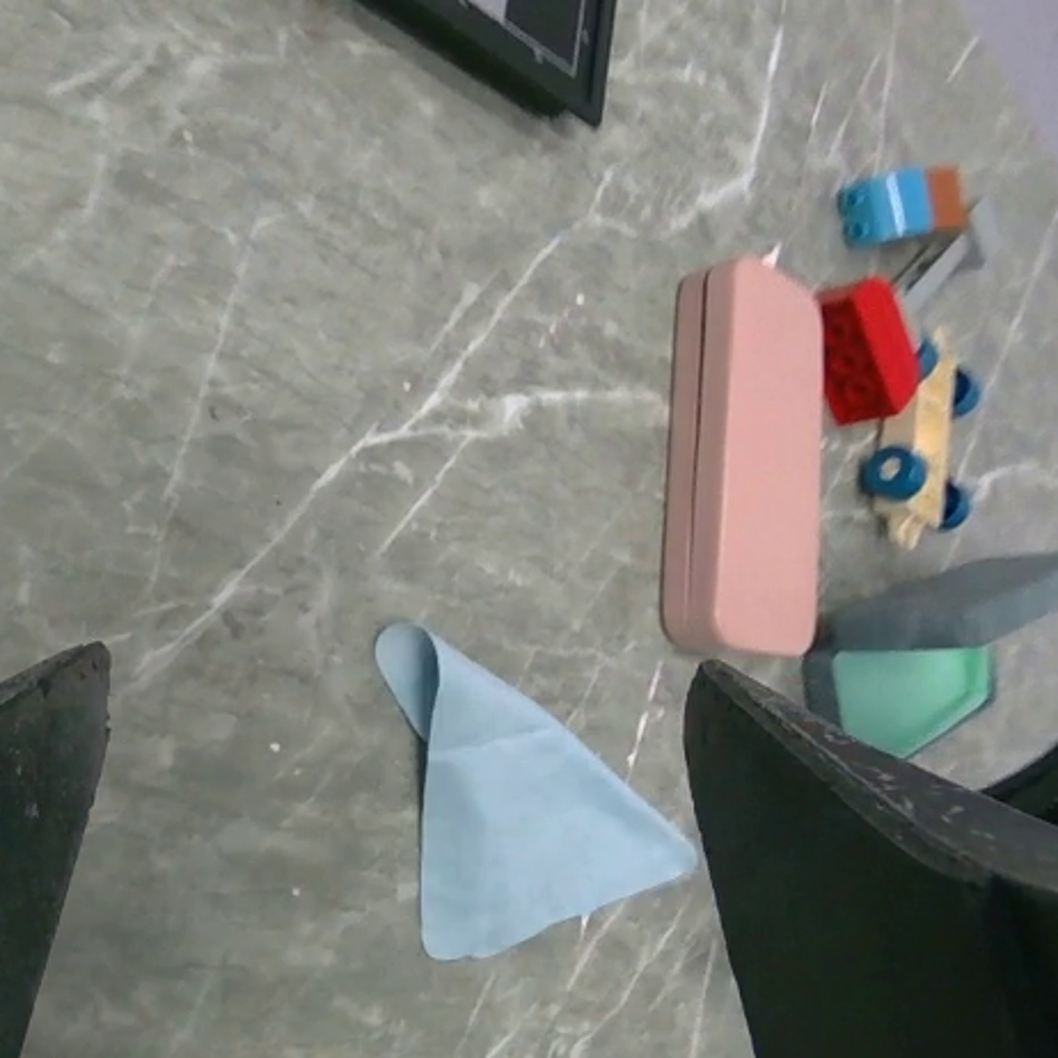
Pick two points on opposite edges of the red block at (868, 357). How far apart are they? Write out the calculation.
True size ≈ 6.4 cm
Edges: (862, 283), (874, 418)
Apparent size = √((874 − 862)² + (418 − 283)²) = 136 px
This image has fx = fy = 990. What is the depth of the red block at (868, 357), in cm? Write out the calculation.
Depth = focal length × true size / apparent size = 990 × 6.4 / 136 = 46.6 cm
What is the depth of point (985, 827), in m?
0.084
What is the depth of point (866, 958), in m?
0.087
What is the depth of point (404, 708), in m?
0.324
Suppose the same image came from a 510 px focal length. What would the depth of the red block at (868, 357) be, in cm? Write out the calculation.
Depth = focal length × true size / apparent size = 510 × 6.4 / 136 = 24.0 cm
